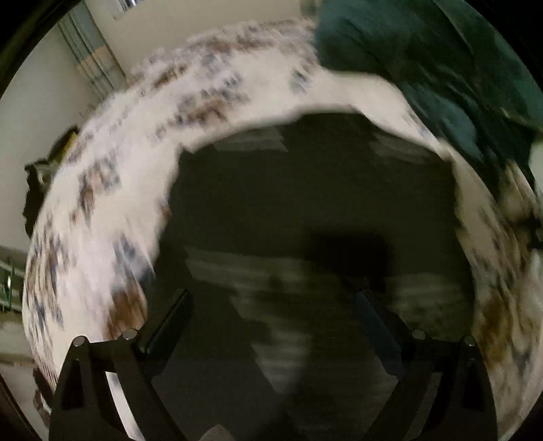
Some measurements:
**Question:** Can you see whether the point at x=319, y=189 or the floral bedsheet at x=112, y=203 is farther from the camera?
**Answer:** the floral bedsheet at x=112, y=203

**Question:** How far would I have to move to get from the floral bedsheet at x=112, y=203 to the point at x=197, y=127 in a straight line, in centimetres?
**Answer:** approx. 23.2 cm

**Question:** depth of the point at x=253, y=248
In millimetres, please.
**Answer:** approx. 235 mm

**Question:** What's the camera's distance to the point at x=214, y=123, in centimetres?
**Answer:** approx. 38.3 cm

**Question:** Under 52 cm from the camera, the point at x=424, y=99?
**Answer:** yes

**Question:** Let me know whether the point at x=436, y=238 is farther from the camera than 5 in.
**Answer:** yes

